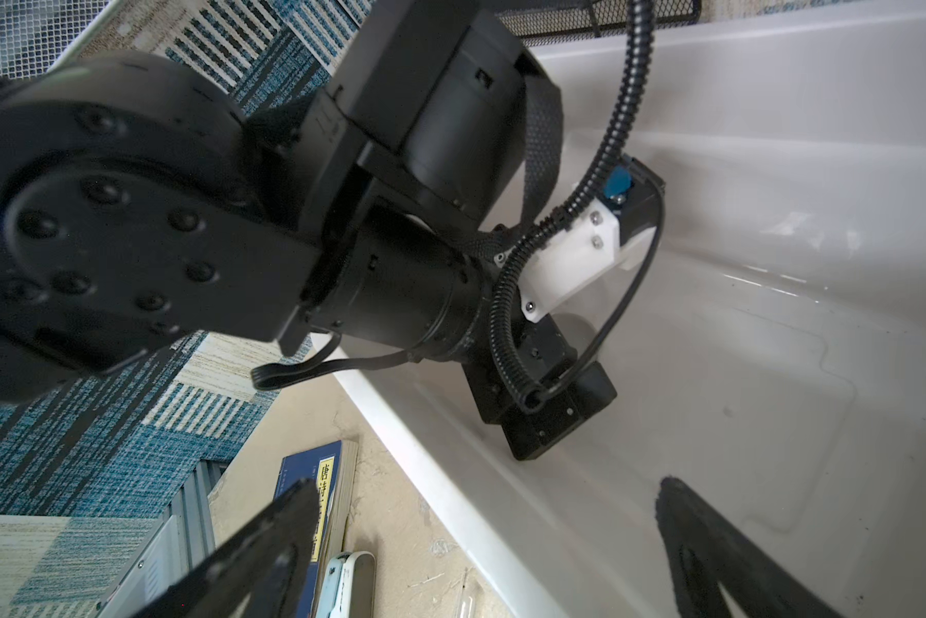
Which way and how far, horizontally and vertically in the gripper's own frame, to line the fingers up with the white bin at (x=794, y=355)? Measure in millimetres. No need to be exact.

You'd move 206 mm right and 44 mm down.

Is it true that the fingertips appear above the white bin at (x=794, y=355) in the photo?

No.

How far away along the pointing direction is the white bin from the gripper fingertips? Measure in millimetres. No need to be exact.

It's 129 mm.

